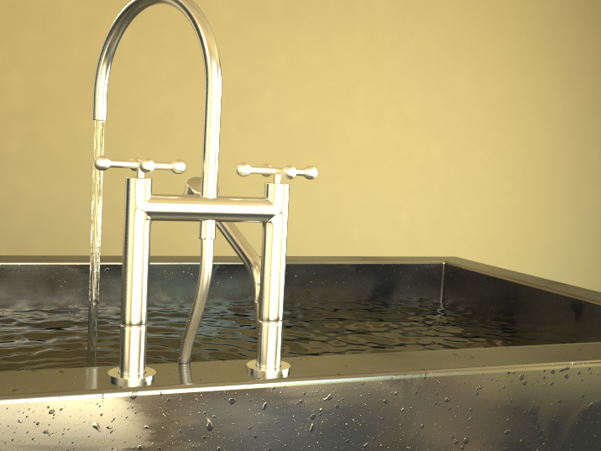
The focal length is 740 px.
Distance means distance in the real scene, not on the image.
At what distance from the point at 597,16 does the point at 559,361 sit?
4728 millimetres

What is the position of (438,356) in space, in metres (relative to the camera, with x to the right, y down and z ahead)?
(0.19, 0.18, 1.01)

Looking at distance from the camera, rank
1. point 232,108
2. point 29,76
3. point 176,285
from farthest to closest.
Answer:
point 232,108, point 29,76, point 176,285

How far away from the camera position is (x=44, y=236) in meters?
3.95

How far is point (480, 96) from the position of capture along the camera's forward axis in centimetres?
484

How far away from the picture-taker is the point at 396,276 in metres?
2.02

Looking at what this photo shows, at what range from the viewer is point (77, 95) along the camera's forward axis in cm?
395

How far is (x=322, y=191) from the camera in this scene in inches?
178

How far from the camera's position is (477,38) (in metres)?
4.79

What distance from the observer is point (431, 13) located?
15.3 feet

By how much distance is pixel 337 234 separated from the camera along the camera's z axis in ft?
15.0

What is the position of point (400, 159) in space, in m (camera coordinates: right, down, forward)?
(0.63, -0.41, 4.68)

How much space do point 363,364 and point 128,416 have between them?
1.00 feet

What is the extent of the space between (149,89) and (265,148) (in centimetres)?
74

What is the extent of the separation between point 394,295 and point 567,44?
12.1 feet

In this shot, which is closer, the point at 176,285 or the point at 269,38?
the point at 176,285

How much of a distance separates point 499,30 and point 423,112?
0.78m

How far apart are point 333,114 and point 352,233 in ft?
2.42

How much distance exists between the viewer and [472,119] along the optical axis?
4.84 m

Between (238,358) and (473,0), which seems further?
(473,0)

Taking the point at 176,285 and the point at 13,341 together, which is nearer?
the point at 13,341

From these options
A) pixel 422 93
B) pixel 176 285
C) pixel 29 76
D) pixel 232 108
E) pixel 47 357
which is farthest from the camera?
pixel 422 93

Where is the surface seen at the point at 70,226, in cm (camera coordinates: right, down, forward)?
(-124, 0, 400)
